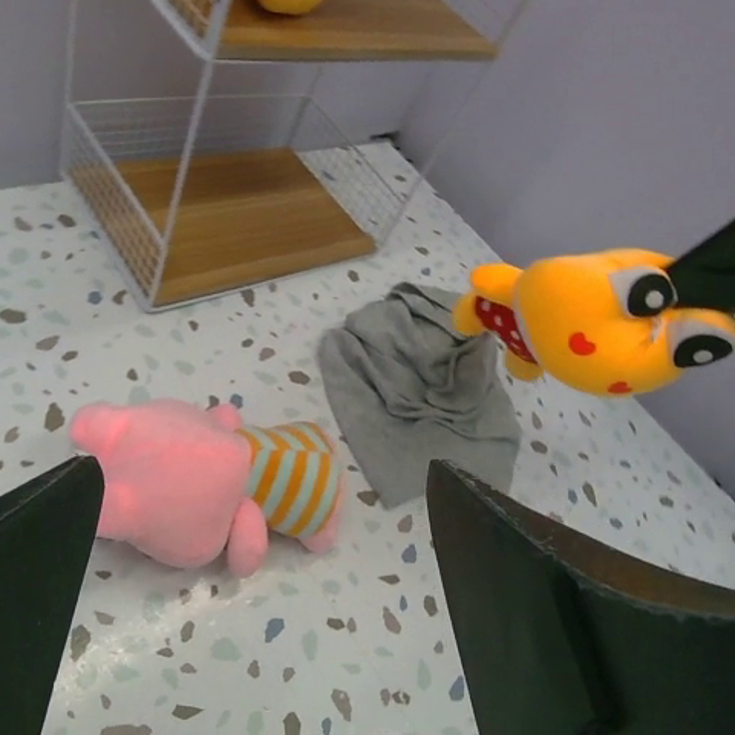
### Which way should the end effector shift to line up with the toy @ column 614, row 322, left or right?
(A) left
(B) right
B

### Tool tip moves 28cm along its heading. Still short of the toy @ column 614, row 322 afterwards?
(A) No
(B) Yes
A

